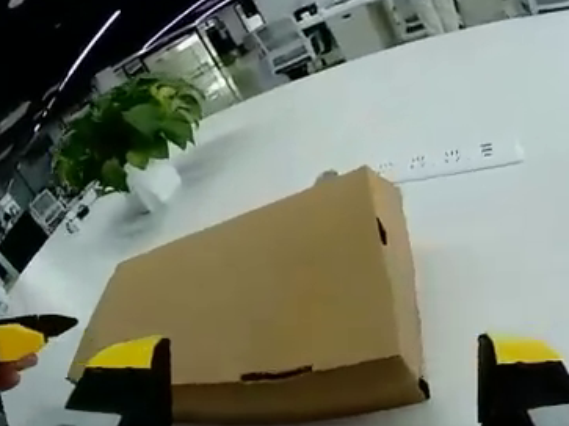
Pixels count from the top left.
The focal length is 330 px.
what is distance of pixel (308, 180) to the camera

around 18.2 inches

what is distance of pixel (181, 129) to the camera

around 24.7 inches

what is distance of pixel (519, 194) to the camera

around 9.7 inches

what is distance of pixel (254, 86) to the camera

around 189.6 inches

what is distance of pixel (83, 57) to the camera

around 191.0 inches

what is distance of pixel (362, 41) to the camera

around 103.9 inches

